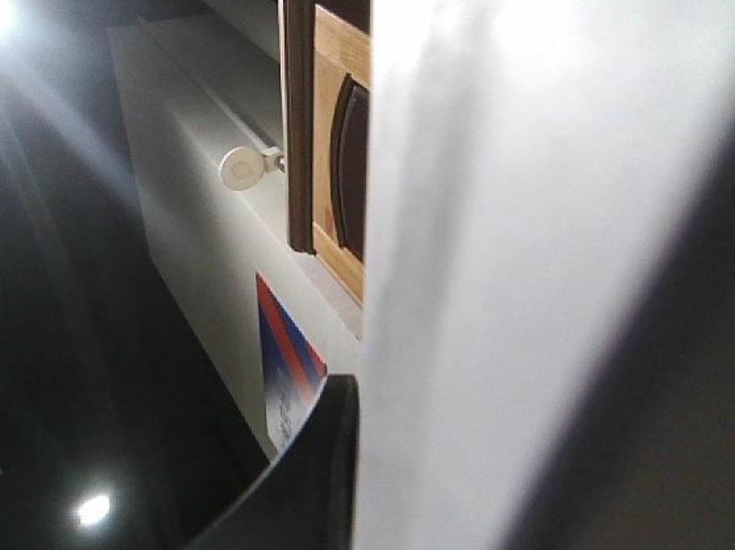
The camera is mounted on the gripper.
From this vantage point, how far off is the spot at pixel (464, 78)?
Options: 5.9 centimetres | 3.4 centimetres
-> 5.9 centimetres
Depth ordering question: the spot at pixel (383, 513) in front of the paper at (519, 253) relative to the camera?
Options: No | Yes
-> No
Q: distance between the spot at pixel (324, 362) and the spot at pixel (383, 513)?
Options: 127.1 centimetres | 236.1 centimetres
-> 127.1 centimetres
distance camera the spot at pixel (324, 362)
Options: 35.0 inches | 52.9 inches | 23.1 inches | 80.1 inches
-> 52.9 inches
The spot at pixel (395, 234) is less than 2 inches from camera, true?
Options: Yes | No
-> No
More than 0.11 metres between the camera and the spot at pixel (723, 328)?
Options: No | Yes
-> No
